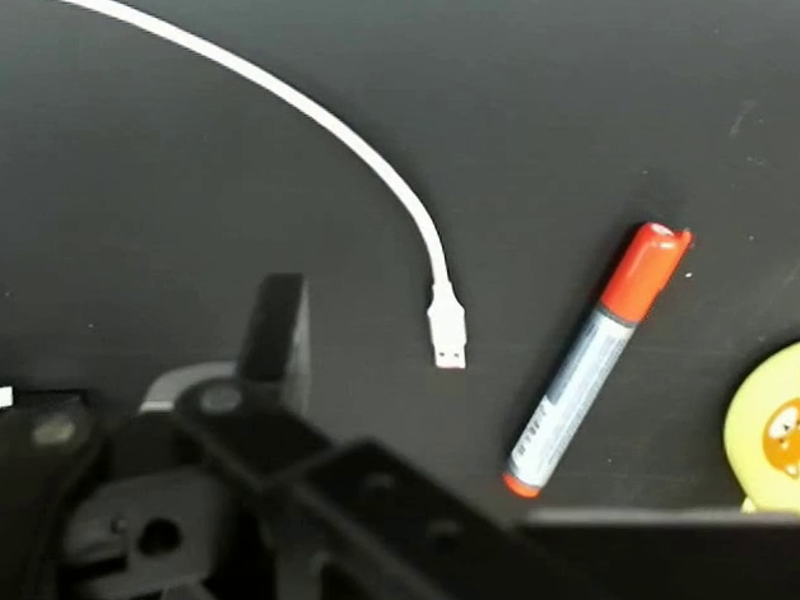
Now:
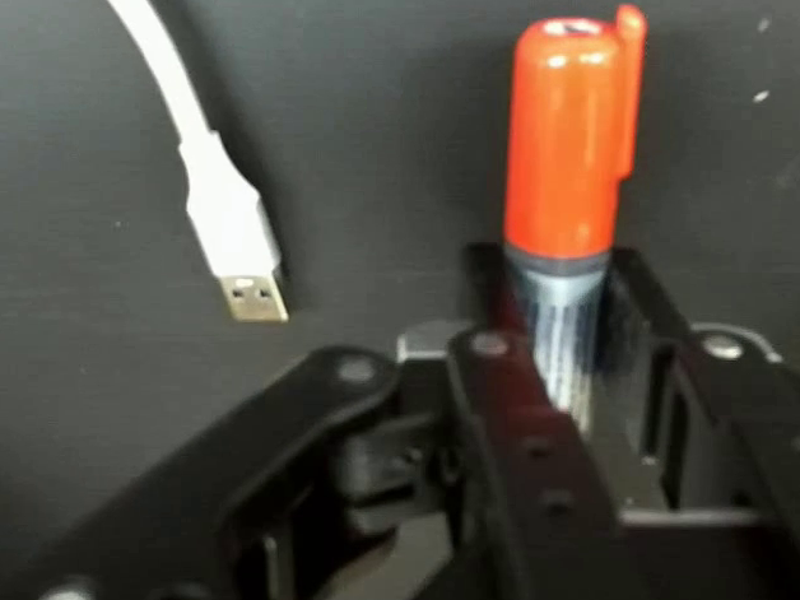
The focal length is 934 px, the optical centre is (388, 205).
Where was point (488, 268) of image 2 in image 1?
on the gripper
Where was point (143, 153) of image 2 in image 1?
[410, 287]
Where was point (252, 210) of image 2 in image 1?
[460, 318]
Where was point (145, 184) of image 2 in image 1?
[408, 301]
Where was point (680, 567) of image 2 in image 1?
on the gripper
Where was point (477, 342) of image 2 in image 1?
on the gripper
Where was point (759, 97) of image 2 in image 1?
[688, 275]
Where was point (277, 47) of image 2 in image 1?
[482, 245]
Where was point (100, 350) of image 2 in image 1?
[366, 378]
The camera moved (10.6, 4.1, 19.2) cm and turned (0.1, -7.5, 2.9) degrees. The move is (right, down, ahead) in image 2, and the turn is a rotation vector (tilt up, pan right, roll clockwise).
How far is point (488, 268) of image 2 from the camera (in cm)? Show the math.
In image 1: it moves with the camera, so can't triangulate
Depth ~ 15.5 cm
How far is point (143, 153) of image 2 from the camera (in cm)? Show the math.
In image 1: (410, 287)
Lens distortion: small
Corrected for the turn = (410, 287) rotated by (-0.1, 7.5, -2.9) degrees = (538, 285)
Parallax in x = 538 - 143 = 395 px
Pixels from centre = 538 - 388 = 150 px
Depth = (focal length * move right - pixels from centre * move ahead) / parallax = (934 * 10.6 - 150 * 19.2) / 395 = (9900.4 - 2880) / 395 = 7020.4 / 395 = 17.8 cm
